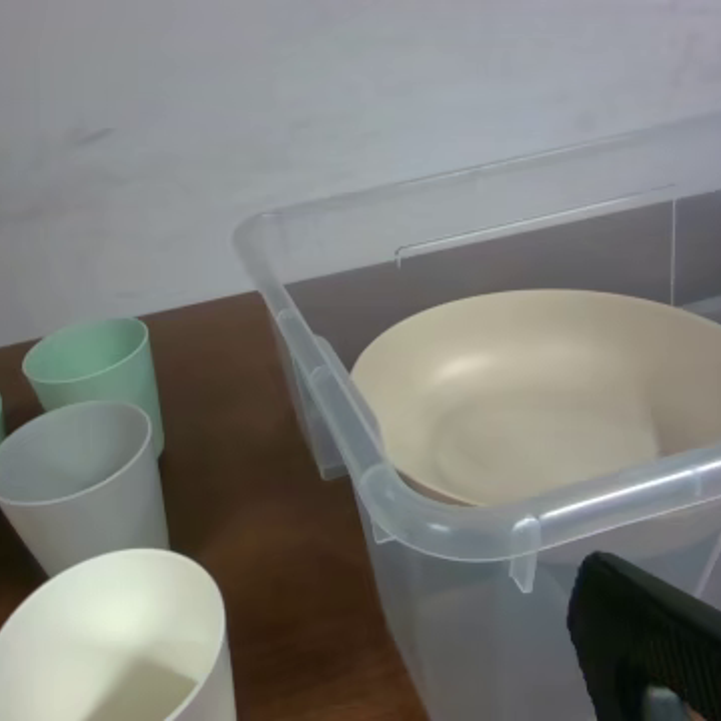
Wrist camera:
With x increasing rightward, is the step dx from the image centre to the white cup at (73, 471) positive? Answer: No
Swinging the camera right or left: which one points it more at the white cup at (73, 471)? Answer: Left
